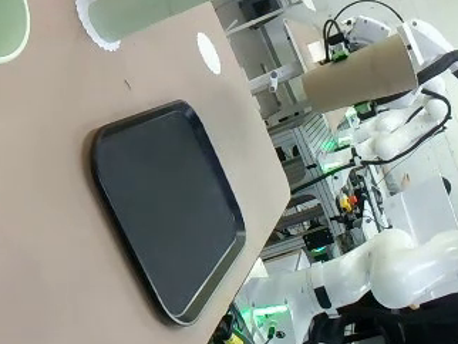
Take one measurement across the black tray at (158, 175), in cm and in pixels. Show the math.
True size ≈ 25.8 cm
Edges: (132, 117), (211, 292)
Size in the image = √((211 − 132)² + (292 − 117)²) = 192 px
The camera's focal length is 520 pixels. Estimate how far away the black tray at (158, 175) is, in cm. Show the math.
Depth = focal length × true size / size in the image = 520 × 25.8 / 192 = 69.9 cm
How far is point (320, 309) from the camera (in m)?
1.13
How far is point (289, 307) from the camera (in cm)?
112.1
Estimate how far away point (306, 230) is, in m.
2.83
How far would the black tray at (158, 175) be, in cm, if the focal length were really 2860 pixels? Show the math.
Depth = focal length × true size / size in the image = 2860 × 25.8 / 192 = 384.3 cm
